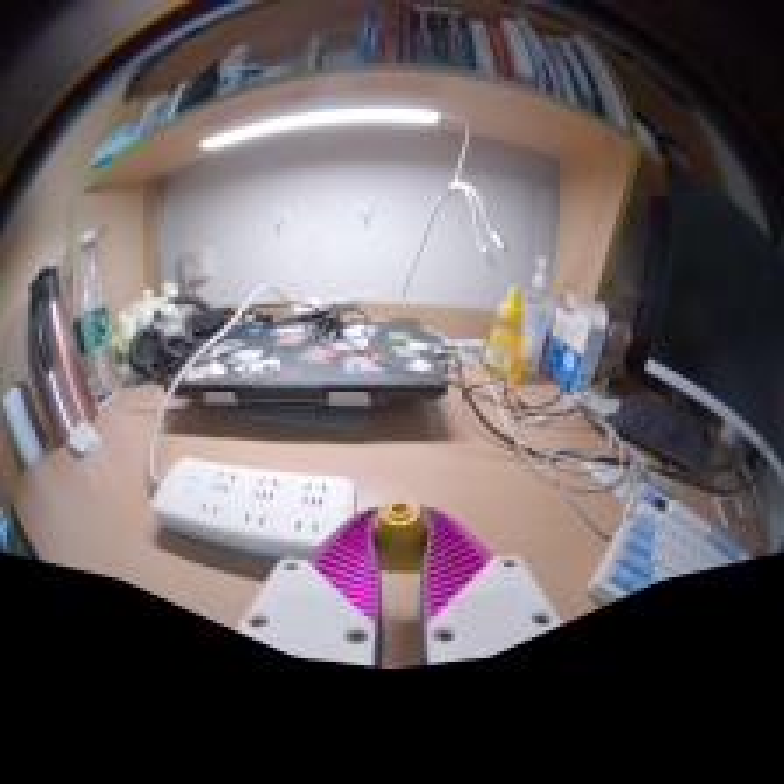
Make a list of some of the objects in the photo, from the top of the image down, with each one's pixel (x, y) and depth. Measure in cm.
1. clear pump bottle: [537, 316]; 47.8 cm
2. blue and white box: [575, 337]; 42.9 cm
3. yellow glue bottle: [502, 355]; 45.7 cm
4. black laptop with stickers: [393, 358]; 38.5 cm
5. white power strip: [229, 505]; 20.4 cm

